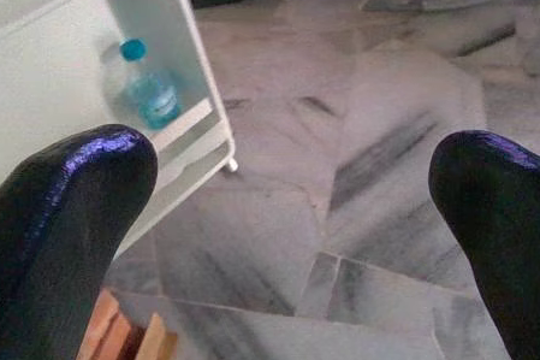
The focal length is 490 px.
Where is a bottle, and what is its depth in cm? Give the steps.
Pixel: (150, 90)
Edges: (120, 46), (171, 120)
Size in pixels = sqrt((171 - 120)^2 + (120 - 46)^2) = 90 px
Real size: about 12.7 cm
Depth = focal length * real size / size in pixels = 490 * 12.7 / 90 = 69.1 cm
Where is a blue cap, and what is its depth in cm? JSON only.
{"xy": [131, 48], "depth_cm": 63.8}
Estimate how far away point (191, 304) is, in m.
0.94
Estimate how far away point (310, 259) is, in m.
0.96
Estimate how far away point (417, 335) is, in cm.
82.6
